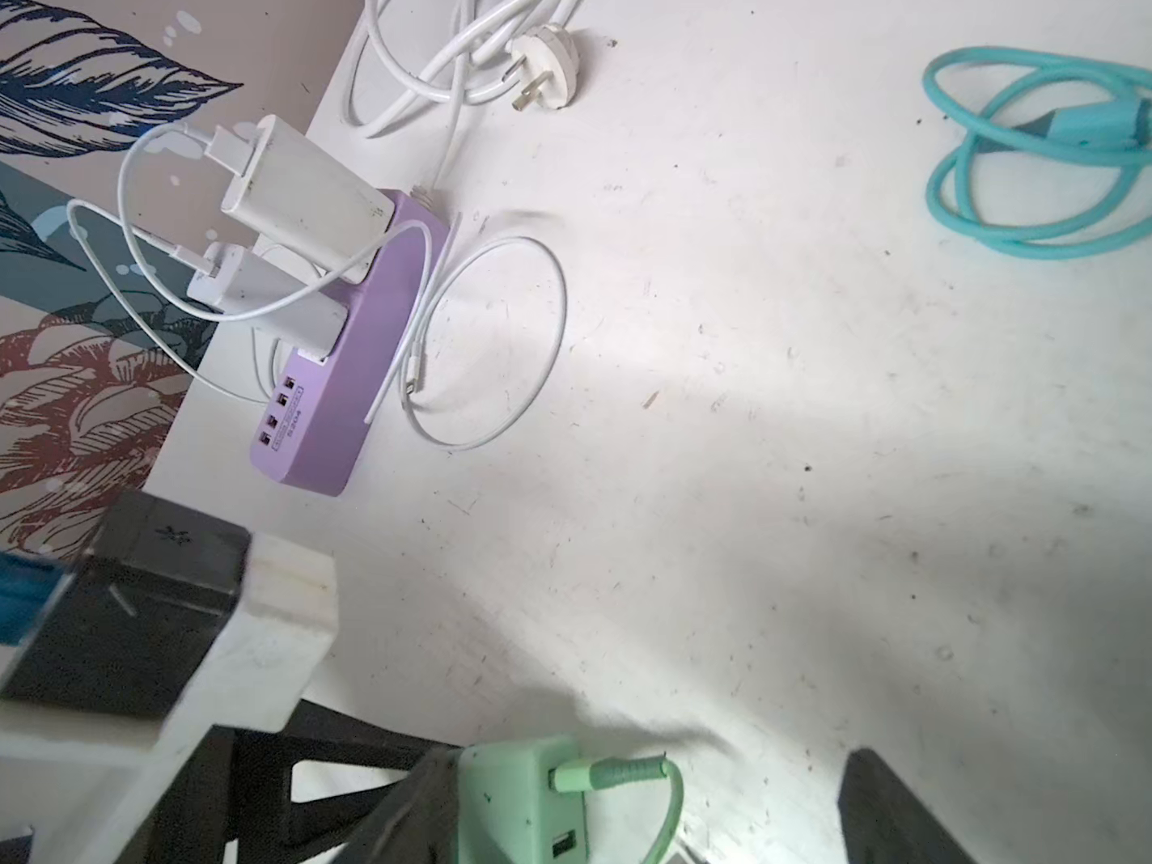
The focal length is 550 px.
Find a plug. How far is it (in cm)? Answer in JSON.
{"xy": [517, 811], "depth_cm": 16.7}
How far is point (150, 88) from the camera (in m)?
0.43
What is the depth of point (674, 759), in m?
0.17
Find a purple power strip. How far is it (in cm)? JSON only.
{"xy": [347, 366], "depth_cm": 28.5}
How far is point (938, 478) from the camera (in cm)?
15.7
